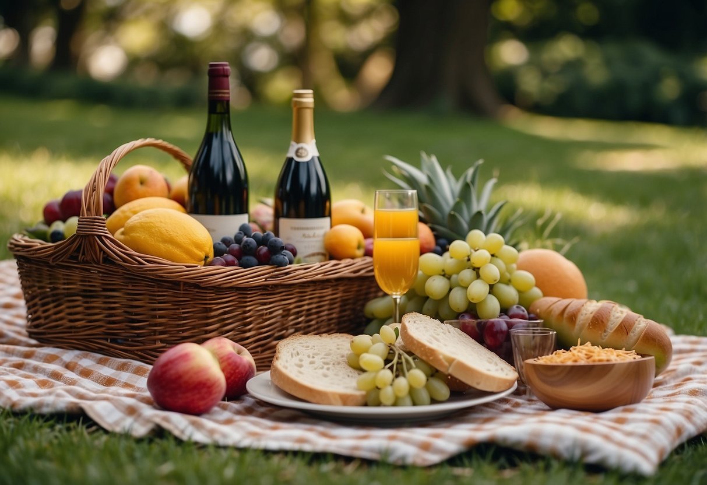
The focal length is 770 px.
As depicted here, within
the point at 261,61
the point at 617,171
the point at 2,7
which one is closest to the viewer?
the point at 617,171

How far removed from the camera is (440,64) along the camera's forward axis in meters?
13.6

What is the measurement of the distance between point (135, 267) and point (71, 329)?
1.54 ft

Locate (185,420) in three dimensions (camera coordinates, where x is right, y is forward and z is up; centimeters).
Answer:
(-44, 201, -46)

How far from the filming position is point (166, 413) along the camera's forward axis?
79.9 inches

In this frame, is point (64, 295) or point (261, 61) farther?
point (261, 61)

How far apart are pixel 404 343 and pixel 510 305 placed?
1.91 ft

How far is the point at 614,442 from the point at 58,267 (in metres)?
1.80

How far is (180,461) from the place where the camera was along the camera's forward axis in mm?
1735

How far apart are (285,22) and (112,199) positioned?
2201 cm

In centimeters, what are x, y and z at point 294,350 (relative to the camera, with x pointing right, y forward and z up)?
(-18, 235, -33)

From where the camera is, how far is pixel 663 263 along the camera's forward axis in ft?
14.6

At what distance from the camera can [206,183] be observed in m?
2.90

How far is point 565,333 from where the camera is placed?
2527 millimetres

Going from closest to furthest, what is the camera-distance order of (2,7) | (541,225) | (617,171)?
(541,225) → (617,171) → (2,7)

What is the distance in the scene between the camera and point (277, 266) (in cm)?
254

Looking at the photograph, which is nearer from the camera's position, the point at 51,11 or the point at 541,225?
the point at 541,225

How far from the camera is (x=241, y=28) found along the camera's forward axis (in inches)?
971

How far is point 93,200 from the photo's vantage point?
2.42 meters

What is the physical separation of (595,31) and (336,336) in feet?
69.5

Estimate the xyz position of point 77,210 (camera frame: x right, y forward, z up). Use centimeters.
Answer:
(-106, 297, 12)

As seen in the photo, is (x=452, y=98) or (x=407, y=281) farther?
(x=452, y=98)

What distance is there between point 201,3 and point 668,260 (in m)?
22.5
